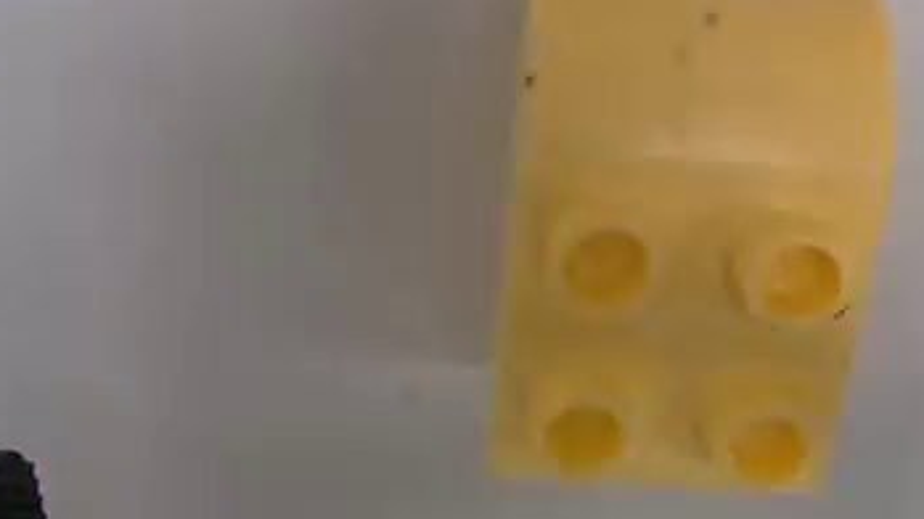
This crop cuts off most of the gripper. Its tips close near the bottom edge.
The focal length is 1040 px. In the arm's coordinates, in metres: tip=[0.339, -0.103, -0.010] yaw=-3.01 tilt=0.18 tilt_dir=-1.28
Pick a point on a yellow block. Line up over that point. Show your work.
Yellow block: pixel (689, 213)
Going straight down, the gripper lands at: (544, 504)
Offset right in the picture ≈ 0.012 m
Offset up in the picture ≈ 0.030 m
Picture right, in the arm's axes = (cos(yaw), sin(yaw)) = (cos(-3.01), sin(-3.01)) = (-0.991, -0.131)
Picture up, in the arm's axes = (-sin(yaw), cos(yaw)) = (0.131, -0.991)
Move = offset right · picture right + offset up · picture up = 0.012 · (-0.991, -0.131) + 0.030 · (0.131, -0.991) = (-0.008, -0.031) m
New position = tip + move = (0.339, -0.103) + (-0.008, -0.031) = (0.331, -0.134) m
Distance to move = √((-0.008)² + (-0.031)²) = 0.032 m
Lined up to begin with (within 0.02 m)? 0.032 ≥ 0.02, so no
